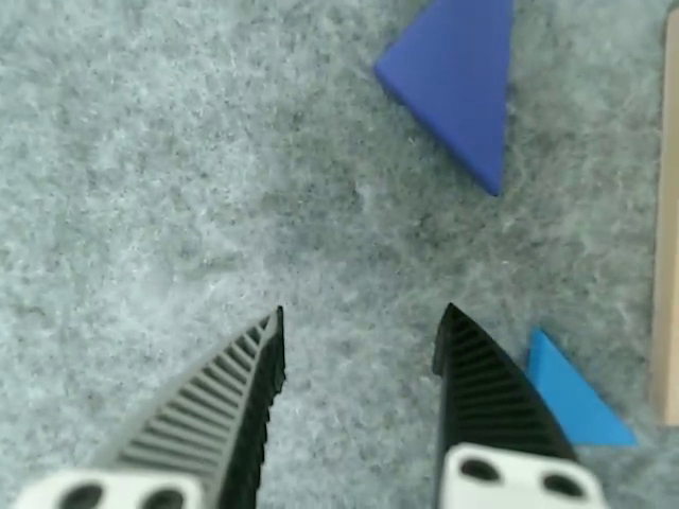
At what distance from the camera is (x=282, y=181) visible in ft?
0.447

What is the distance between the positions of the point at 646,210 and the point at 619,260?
1.6cm

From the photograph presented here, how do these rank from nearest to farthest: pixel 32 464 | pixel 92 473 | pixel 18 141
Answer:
pixel 92 473
pixel 18 141
pixel 32 464

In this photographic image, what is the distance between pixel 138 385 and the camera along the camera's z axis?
0.492 feet

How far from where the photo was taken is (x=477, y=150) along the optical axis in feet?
0.417

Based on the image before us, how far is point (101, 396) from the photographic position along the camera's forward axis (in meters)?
0.151

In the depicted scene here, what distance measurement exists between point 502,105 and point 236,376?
0.094 metres

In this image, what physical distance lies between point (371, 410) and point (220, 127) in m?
0.097

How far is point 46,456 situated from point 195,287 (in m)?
0.077

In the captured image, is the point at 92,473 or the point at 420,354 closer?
the point at 92,473

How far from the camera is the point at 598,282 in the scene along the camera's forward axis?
0.144 m

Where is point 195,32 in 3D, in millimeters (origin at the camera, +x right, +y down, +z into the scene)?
(-38, -60, 128)

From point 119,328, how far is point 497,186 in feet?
0.385

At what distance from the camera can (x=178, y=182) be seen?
13.6 centimetres

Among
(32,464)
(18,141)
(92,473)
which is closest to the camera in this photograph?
(92,473)

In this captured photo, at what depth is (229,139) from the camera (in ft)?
0.439

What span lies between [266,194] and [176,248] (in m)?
0.031

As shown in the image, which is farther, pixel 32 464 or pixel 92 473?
pixel 32 464

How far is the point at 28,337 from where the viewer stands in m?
0.146

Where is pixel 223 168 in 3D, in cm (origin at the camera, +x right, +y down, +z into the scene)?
(-3.2, -2.6, 13.5)

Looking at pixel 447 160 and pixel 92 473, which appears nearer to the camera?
pixel 92 473

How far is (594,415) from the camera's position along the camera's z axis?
14.3 cm

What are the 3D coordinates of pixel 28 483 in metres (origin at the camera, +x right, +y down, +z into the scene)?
(-0.102, 0.074, 0.157)
